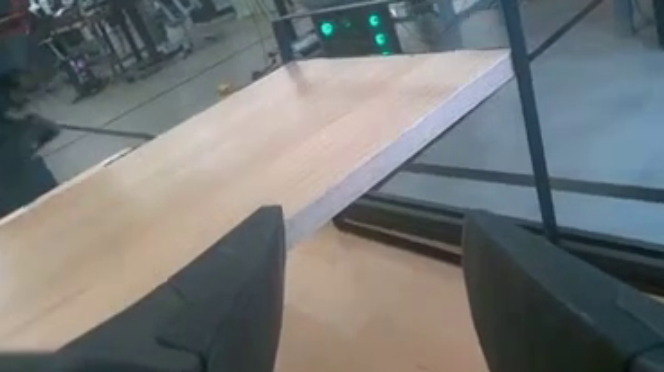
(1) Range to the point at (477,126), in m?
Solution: That's 2.65 m.
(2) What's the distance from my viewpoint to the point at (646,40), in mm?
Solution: Roughly 2846 mm from the viewpoint.
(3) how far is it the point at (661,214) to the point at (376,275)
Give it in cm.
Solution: Just about 157 cm.
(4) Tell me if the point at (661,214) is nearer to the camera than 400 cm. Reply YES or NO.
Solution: YES.
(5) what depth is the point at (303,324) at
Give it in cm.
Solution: 41 cm from the camera.
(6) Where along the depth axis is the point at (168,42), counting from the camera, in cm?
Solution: The camera is 483 cm from the point at (168,42).
